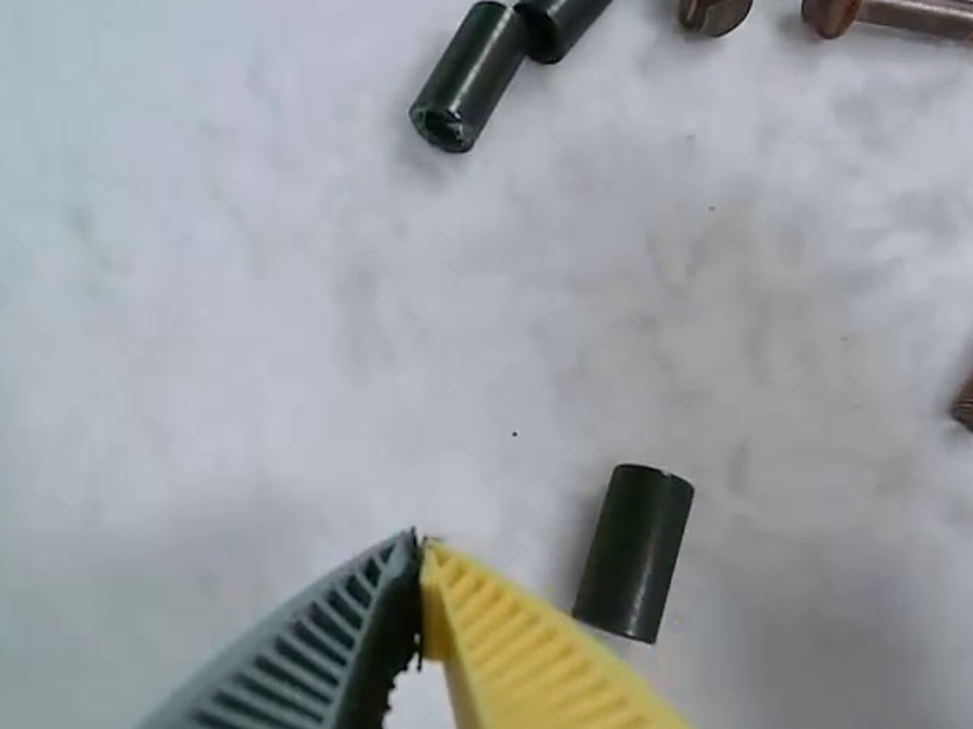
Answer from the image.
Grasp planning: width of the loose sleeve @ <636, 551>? 17 mm
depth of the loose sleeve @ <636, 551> 154 mm
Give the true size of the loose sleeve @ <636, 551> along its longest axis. 34 mm
